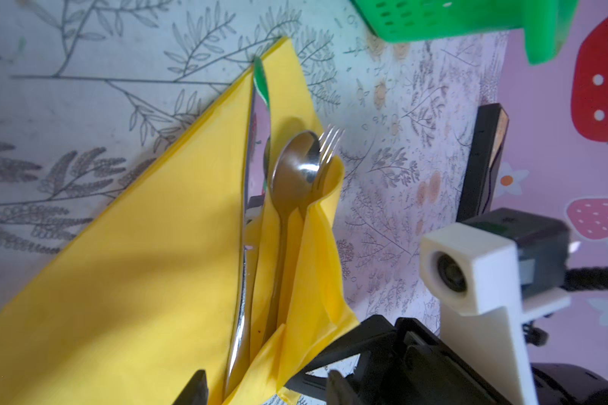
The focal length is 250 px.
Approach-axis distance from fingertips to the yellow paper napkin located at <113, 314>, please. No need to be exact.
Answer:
That'd be 0.02 metres.
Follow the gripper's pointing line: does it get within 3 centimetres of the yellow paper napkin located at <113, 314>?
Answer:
No
